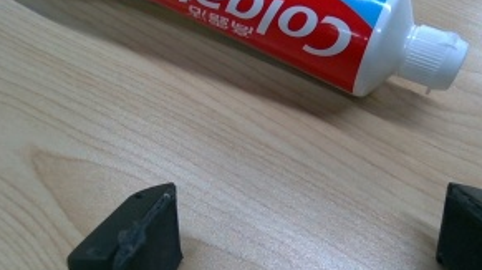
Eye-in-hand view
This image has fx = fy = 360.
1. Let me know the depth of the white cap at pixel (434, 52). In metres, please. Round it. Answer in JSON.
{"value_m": 0.11}
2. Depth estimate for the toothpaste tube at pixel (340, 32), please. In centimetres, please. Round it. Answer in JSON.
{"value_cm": 11}
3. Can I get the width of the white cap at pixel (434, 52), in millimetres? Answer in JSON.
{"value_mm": 18}
